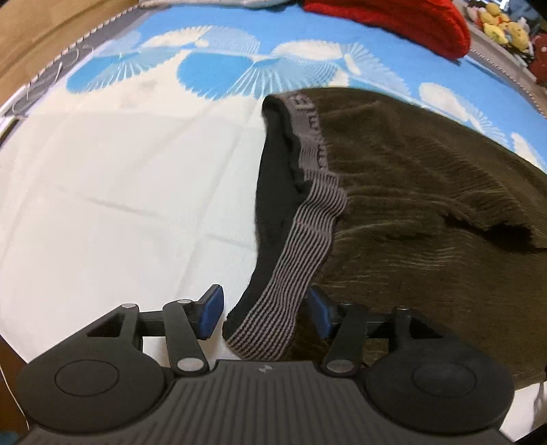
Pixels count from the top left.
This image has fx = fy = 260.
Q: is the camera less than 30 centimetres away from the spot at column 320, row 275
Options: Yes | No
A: Yes
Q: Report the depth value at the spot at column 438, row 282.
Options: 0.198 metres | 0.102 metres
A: 0.198 metres
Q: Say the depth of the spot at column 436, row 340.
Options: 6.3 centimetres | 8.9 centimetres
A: 6.3 centimetres
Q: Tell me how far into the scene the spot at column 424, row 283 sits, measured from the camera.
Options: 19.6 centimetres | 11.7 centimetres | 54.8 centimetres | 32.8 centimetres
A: 19.6 centimetres
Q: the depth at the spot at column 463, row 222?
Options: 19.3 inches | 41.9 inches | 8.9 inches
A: 8.9 inches
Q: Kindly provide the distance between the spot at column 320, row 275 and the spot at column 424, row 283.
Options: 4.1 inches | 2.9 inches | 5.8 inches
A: 4.1 inches
